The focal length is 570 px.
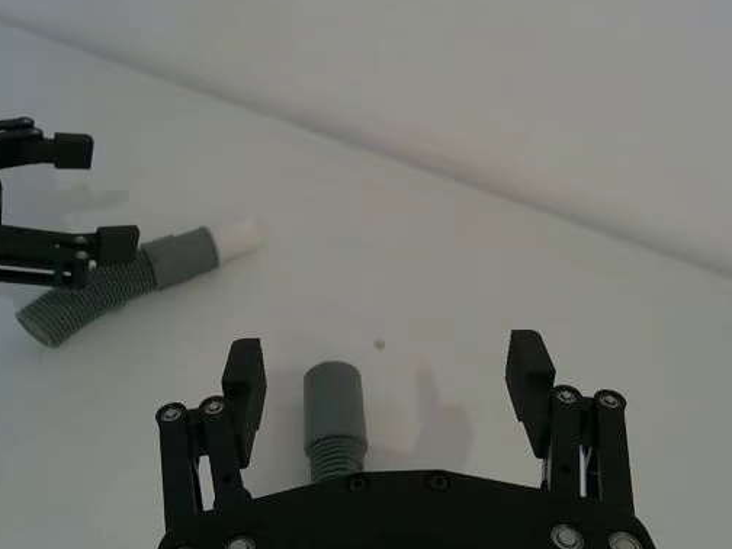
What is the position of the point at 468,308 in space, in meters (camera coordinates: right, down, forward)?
(0.062, 0.021, 0.349)

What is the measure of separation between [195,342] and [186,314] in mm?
22

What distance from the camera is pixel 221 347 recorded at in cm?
31.4

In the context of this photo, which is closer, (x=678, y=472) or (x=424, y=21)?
(x=678, y=472)

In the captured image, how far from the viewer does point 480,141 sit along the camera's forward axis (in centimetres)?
43.9

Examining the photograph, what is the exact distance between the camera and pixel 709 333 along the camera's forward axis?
35.1 cm

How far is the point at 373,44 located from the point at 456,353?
9.62 inches

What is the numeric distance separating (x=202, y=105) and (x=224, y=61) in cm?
4.5

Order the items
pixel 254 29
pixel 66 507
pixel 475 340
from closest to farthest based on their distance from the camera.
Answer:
pixel 66 507 → pixel 475 340 → pixel 254 29

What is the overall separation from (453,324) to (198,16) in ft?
1.150

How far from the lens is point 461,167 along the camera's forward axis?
460 mm

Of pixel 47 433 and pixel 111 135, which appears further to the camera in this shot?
pixel 111 135

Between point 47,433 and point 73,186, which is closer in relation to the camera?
point 47,433

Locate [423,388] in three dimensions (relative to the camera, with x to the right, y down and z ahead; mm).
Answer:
(31, 62, 310)

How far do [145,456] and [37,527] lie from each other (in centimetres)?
5.0

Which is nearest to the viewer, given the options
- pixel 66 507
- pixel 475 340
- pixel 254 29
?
pixel 66 507

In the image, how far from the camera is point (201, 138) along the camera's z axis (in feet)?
1.492

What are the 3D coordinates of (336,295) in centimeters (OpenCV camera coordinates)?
(-1.8, 1.3, 34.7)

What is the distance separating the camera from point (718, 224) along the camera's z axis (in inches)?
15.48

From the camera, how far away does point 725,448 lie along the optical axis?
29.6 cm

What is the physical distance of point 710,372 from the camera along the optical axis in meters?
0.330

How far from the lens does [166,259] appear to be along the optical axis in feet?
1.100

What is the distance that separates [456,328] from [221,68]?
32.9 centimetres
